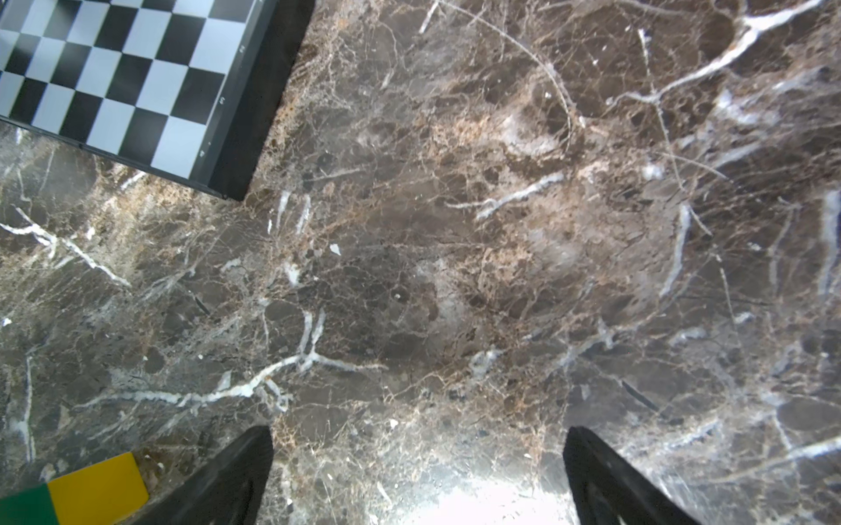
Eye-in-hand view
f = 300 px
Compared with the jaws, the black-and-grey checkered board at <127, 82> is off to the left.
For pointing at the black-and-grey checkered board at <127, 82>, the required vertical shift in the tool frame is up.
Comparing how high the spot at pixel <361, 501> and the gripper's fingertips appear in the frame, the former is lower.
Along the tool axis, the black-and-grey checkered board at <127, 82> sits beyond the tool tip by 16.5 cm.
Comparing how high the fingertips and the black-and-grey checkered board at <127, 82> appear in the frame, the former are lower.
